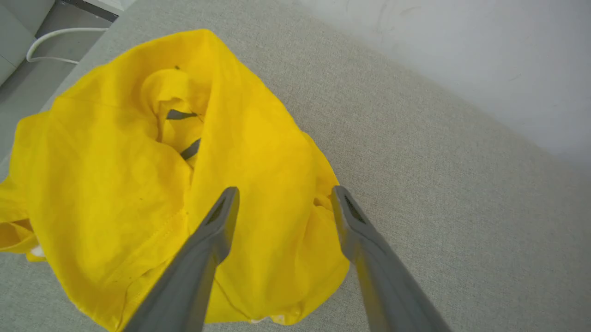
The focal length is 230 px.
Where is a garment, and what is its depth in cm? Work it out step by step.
Location: (101, 168)
Edges: (69, 297), (288, 114)
Size in the image = sqrt((288 - 69)^2 + (297 - 114)^2) = 285 px
Actual size ≈ 18.3 cm
Depth = focal length * actual size / size in the image = 230 * 18.3 / 285 = 14.8 cm
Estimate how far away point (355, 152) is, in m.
0.25
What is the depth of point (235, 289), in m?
0.12
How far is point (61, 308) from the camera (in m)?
0.17
